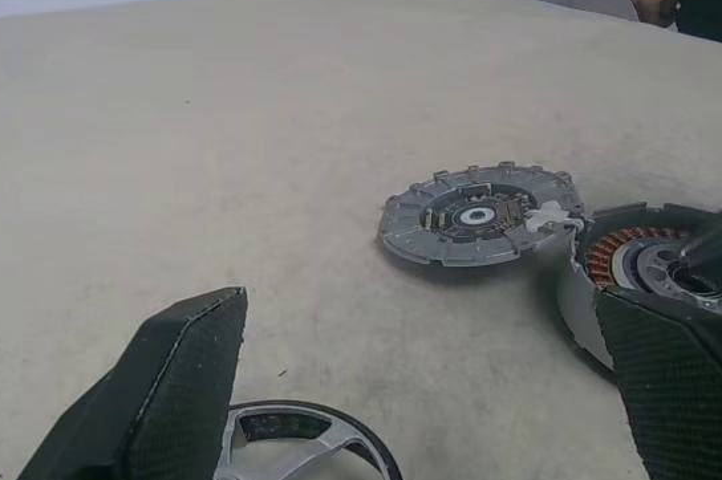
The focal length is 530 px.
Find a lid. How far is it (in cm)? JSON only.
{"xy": [478, 216], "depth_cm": 22.1}
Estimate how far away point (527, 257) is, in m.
0.218
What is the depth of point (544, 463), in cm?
14.4
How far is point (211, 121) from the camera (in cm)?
31.9
